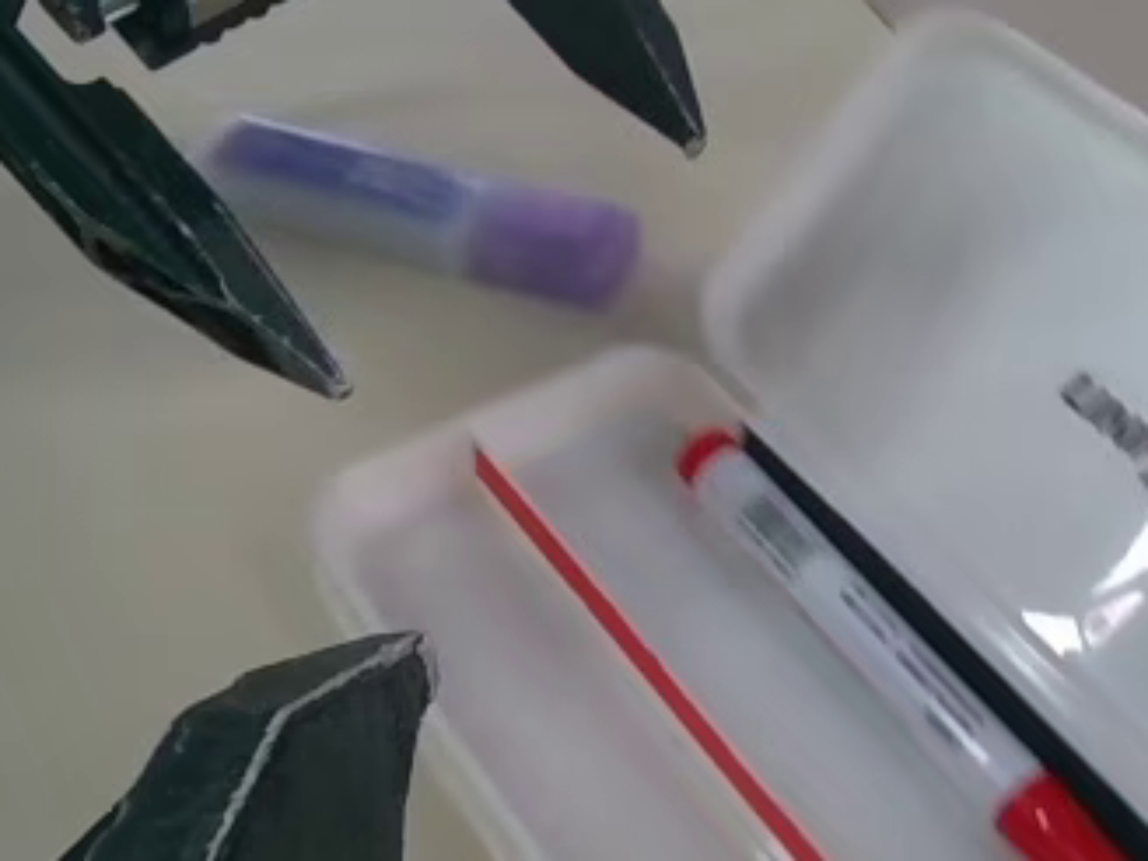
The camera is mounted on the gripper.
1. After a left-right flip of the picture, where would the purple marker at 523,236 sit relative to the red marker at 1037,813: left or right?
Right
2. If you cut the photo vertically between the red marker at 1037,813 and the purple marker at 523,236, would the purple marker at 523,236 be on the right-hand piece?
No
